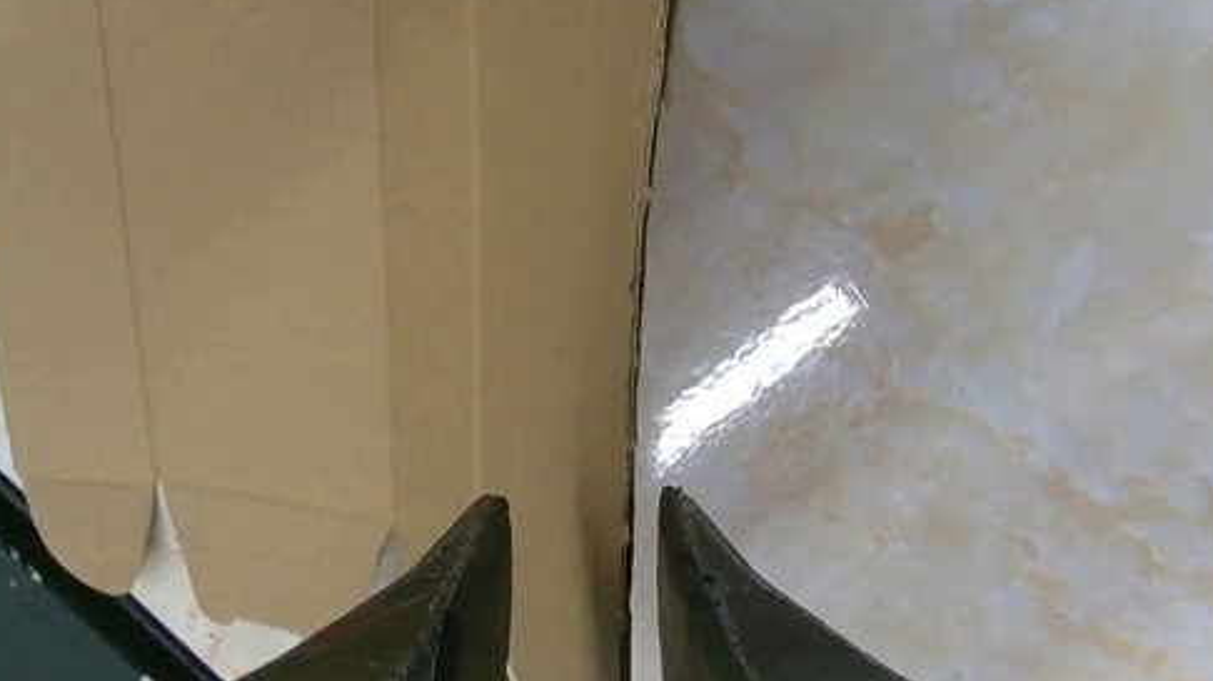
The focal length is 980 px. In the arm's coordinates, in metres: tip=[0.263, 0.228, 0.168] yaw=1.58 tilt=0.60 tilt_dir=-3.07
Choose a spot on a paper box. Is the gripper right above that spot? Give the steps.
Paper box: pixel (260, 143)
Going straight down, the gripper lands at: (613, 306)
Gap right in the picture ≈ -0.104 m
Gap up in the picture ≈ 0.047 m
Picture right, in the arm's axes = (cos(yaw), sin(yaw)) = (cos(1.58), sin(1.58)) = (-0.009, 1.000)
Picture up, in the arm's axes = (-sin(yaw), cos(yaw)) = (-1.000, -0.009)
Move = gap right × picture right + gap up × picture up = -0.104 × (-0.009, 1.000) + 0.047 × (-1.000, -0.009) = (-0.046, -0.104) m
New position = tip + move = (0.263, 0.228) + (-0.046, -0.104) = (0.217, 0.124) m
Distance to move = √((-0.046)² + (-0.104)²) = 0.114 m
Lined up (within 0.02 m)? 0.114 ≥ 0.02, so no
